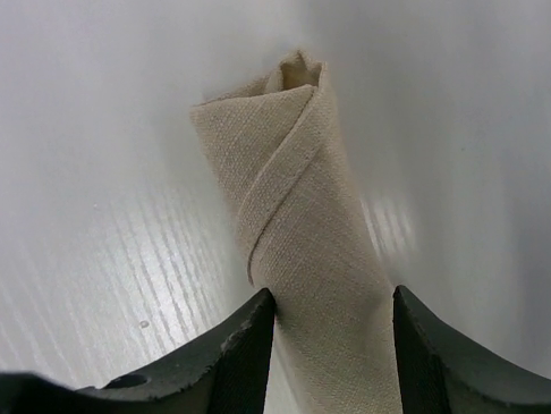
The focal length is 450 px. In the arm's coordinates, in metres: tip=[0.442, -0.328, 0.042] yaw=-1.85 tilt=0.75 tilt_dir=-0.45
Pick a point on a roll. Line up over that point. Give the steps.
Roll: pixel (295, 177)
Spot straight below the gripper: (329, 289)
Gap right in the image ≈ -0.011 m
Gap up in the image ≈ 0.037 m
Image right, in the arm's axes = (cos(yaw), sin(yaw)) = (cos(-1.85), sin(-1.85)) = (-0.276, -0.961)
Image up, in the arm's axes = (-sin(yaw), cos(yaw)) = (0.961, -0.276)
Move = gap right × image right + gap up × image up = -0.011 × (-0.276, -0.961) + 0.037 × (0.961, -0.276) = (0.039, 0.000) m
Goal = tip + move = (0.442, -0.328) + (0.039, 0.000) = (0.481, -0.328) m
Length of the move = √(0.039² + 0.000²) = 0.039 m
Lined up to begin with (within 0.02 m)? 0.039 ≥ 0.02, so no
